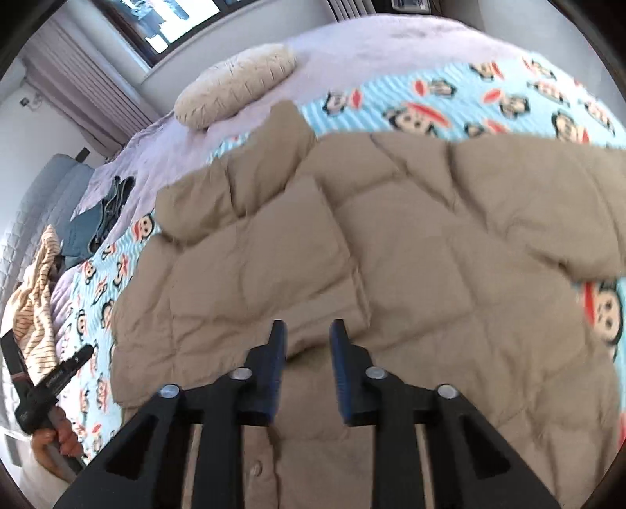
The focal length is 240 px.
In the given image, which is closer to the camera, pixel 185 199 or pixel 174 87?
pixel 185 199

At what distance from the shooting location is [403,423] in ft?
0.18

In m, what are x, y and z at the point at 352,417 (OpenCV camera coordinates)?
(0.014, 0.047, 0.064)

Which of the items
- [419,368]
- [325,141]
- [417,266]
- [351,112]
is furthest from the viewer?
[351,112]

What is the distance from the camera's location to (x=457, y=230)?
14.7 centimetres

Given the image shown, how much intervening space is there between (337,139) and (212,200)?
0.15 meters

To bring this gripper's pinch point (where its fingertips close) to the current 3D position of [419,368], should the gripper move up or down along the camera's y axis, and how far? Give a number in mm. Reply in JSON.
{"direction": "down", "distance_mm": 24}

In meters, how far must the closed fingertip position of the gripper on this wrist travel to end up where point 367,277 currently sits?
0.06

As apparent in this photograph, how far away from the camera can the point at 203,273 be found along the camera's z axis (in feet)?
0.71

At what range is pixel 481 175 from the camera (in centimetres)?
15.0

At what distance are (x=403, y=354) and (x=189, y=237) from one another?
24.5 cm

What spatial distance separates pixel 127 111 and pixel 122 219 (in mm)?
1391

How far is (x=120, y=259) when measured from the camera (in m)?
0.40

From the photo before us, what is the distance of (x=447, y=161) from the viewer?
0.17 metres

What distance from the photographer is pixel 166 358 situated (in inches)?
8.22

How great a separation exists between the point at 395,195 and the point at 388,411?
0.533 feet

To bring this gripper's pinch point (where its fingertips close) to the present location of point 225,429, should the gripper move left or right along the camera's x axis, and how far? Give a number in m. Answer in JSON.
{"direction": "left", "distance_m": 0.023}

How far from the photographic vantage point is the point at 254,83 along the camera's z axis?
41.9 cm

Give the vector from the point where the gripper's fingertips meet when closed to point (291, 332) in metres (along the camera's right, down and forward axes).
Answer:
(-0.012, 0.011, 0.042)

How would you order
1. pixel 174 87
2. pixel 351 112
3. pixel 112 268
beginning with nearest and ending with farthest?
pixel 351 112 → pixel 112 268 → pixel 174 87

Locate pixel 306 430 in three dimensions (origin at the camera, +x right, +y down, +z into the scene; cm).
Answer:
(0.0, 11.1, 13.6)

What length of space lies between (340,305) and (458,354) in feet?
0.29

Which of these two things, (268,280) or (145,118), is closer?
(268,280)

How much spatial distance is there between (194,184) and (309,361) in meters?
0.24

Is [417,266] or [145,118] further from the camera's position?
[145,118]

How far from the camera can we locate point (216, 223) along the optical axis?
0.799ft

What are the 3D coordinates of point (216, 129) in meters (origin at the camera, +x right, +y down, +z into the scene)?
(-0.209, -0.319, 0.460)
